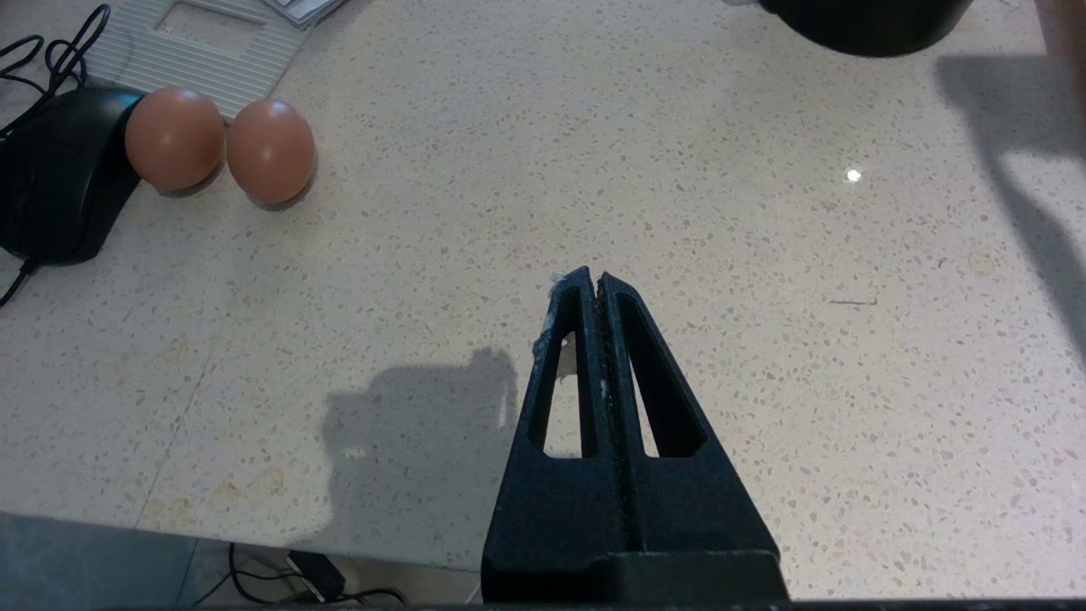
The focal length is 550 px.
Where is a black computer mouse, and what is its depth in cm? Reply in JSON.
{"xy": [69, 179], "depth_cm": 29.7}
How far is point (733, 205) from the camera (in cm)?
31.9
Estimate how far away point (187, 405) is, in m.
0.281
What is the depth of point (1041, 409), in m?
0.275
